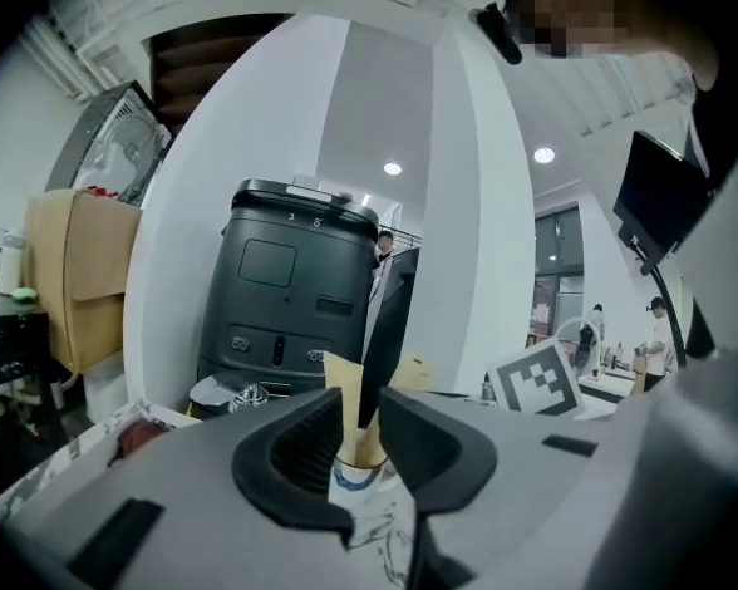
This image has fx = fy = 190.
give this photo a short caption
gripper's view of a bright indoor workspace
distance camera the surface at (482,327)
Give it in cm. Return JSON.
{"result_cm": 32.0}
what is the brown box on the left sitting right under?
a grey appliance-like thing with a round front
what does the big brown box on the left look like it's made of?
it looks like it's made of cardboard.
How far away does the point at (291,295) sit from the point where this was shot? Give it in cm. Return JSON.
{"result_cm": 52.1}
